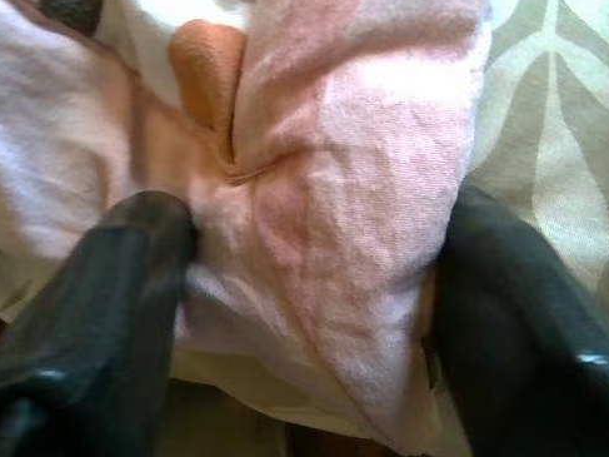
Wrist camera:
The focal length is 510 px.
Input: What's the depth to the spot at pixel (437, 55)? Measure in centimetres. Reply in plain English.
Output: The spot at pixel (437, 55) appears at a camera distance of 8 centimetres.
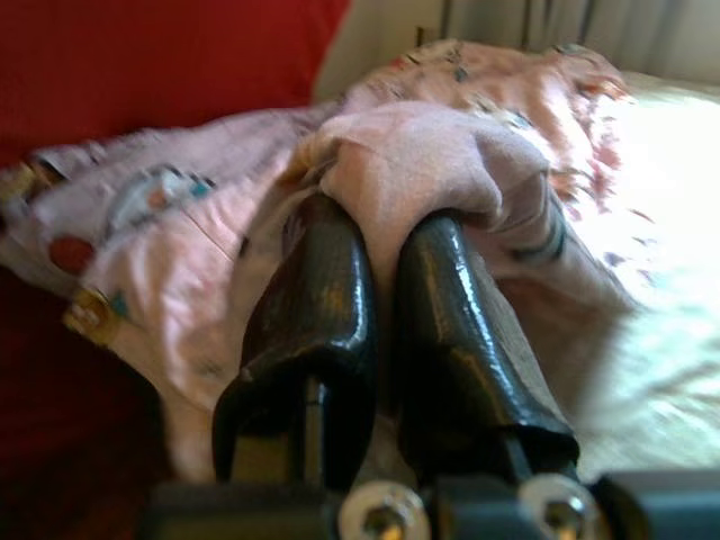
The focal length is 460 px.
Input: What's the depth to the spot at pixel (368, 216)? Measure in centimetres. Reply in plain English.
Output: The spot at pixel (368, 216) appears at a camera distance of 7 centimetres.
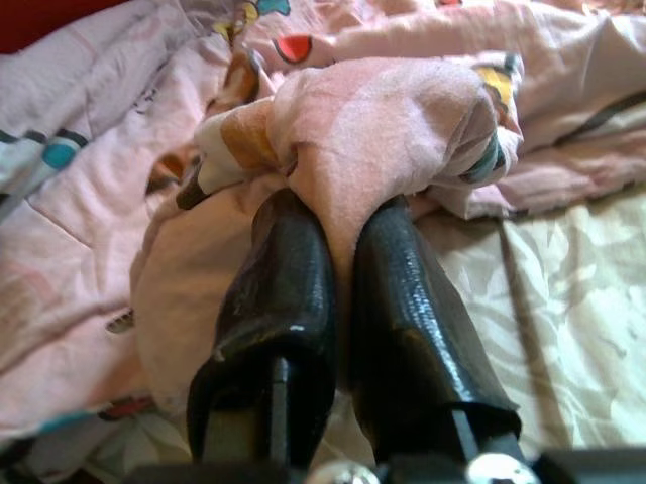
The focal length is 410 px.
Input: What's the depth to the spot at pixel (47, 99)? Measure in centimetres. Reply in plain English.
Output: The spot at pixel (47, 99) appears at a camera distance of 39 centimetres.
